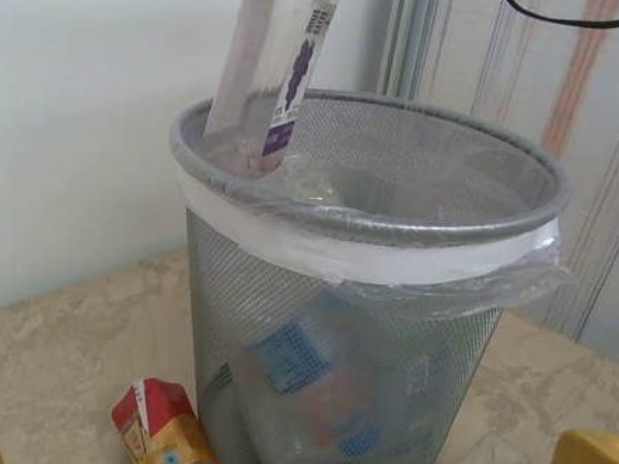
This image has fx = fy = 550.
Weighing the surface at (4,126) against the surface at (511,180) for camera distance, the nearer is the surface at (511,180).
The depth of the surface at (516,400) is 58.2 cm.
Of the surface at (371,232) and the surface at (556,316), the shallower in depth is the surface at (371,232).
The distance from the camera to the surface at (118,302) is 64.5 cm.
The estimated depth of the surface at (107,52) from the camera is 60.2 cm.
